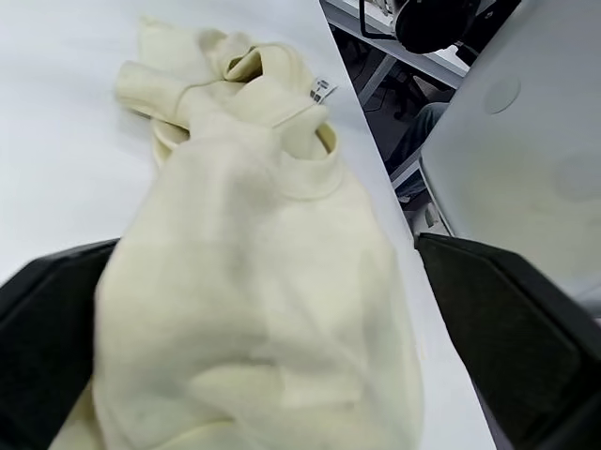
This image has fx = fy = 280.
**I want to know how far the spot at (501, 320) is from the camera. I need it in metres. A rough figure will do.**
0.06 m

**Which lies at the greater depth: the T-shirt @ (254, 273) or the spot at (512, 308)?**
The T-shirt @ (254, 273)

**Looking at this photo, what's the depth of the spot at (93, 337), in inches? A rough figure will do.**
3 in

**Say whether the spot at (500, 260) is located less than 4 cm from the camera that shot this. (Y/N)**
N

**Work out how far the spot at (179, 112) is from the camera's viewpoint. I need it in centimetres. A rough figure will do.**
15 cm

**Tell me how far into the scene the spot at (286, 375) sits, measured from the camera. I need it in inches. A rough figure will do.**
3 in

